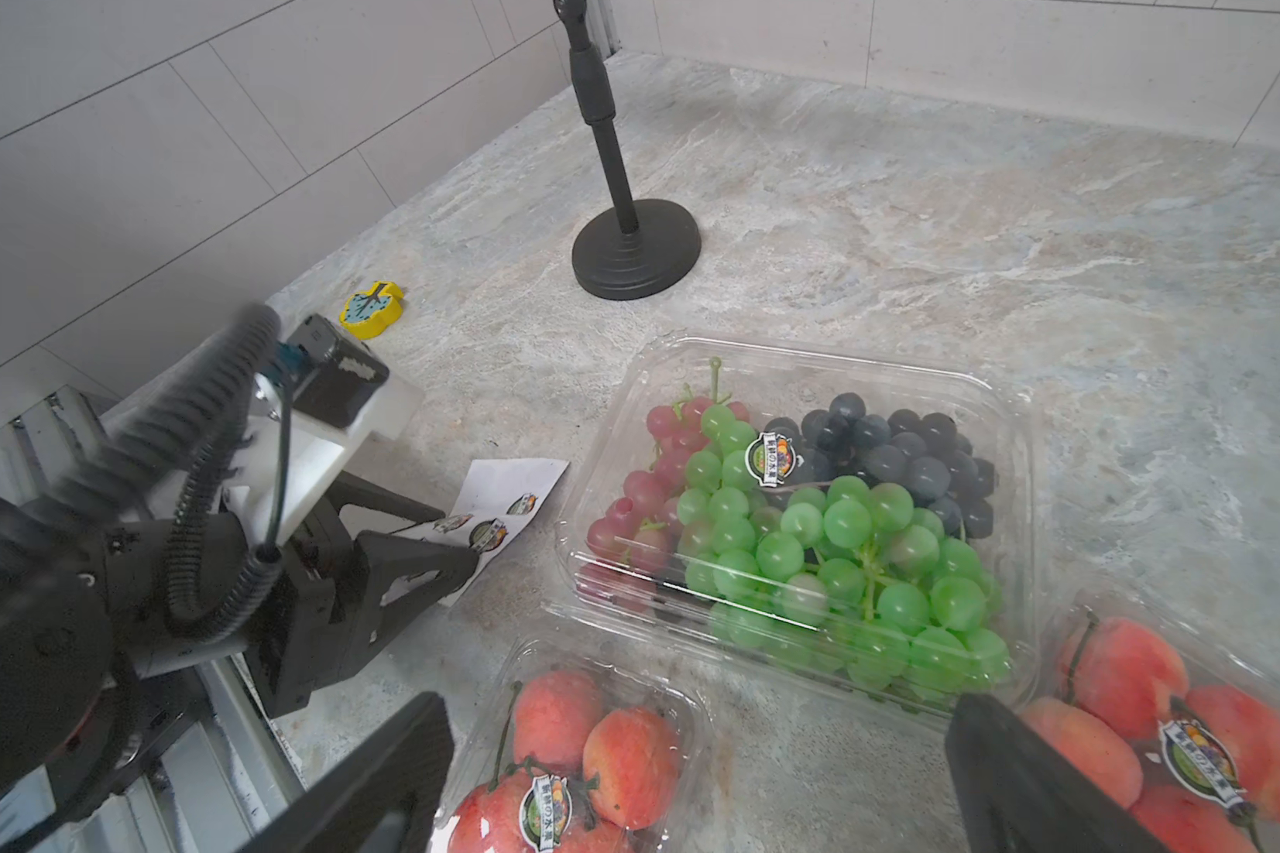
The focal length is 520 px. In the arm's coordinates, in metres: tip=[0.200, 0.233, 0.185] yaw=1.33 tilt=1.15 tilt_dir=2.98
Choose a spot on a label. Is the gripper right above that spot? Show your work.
Label: pixel (547, 802)
Spot straight below the gripper: (768, 808)
Offset right in the picture ≈ -0.086 m
Offset up in the picture ≈ -0.001 m
Picture right, in the arm's axes = (cos(yaw), sin(yaw)) = (cos(1.33), sin(1.33)) = (0.238, 0.971)
Picture up, in the arm's axes = (-sin(yaw), cos(yaw)) = (-0.971, 0.238)
Move = offset right * picture right + offset up * picture up = -0.086 * (0.238, 0.971) + (-0.001) * (-0.971, 0.238) = (-0.019, -0.084) m
Target = tip + move = (0.200, 0.233) + (-0.019, -0.084) = (0.181, 0.149) m
Distance to move = sqrt((-0.019)^2 + (-0.084)^2) = 0.086 m
Lined up (within 0.02 m)? 0.086 >= 0.02, so no
